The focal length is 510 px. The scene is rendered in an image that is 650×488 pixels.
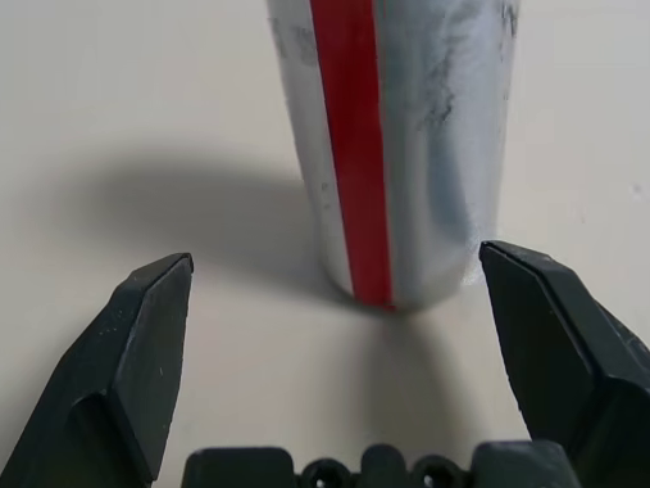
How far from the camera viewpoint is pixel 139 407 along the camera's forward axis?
0.08m

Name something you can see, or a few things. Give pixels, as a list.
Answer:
- bottle [404,116]

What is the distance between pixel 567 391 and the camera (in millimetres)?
87

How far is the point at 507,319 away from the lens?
114mm

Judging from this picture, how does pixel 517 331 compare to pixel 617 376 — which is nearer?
pixel 617 376

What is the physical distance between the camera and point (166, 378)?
3.93 inches

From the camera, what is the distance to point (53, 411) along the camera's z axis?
71 millimetres

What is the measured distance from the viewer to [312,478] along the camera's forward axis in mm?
62

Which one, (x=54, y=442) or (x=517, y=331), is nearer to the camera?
(x=54, y=442)

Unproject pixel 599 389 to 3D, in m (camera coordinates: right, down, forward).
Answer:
(0.042, 0.022, 0.078)

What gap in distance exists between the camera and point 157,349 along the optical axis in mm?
96

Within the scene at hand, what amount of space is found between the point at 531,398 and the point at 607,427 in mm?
20

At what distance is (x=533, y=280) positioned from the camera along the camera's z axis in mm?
101

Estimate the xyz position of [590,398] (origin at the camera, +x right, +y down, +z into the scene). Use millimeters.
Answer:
(41, 24, 80)

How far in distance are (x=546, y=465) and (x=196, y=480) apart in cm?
4.3

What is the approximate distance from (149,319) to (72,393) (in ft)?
0.07

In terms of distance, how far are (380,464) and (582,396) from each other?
4.0cm

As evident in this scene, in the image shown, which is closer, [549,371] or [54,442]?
[54,442]
